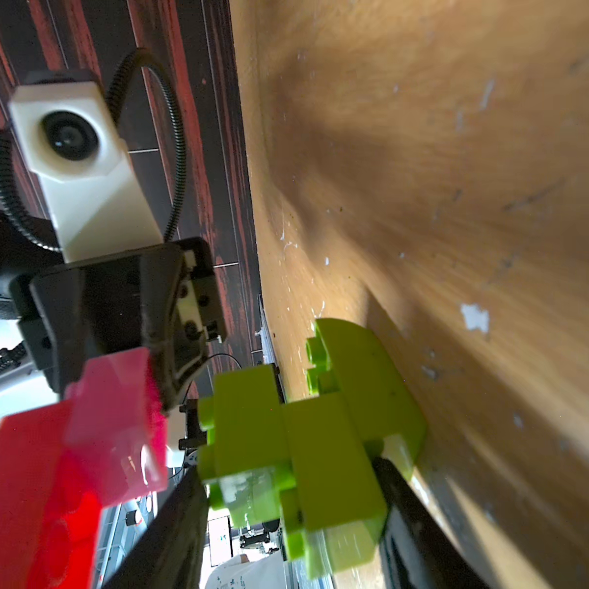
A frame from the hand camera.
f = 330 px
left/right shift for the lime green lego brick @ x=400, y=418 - Right by 1.2 inches
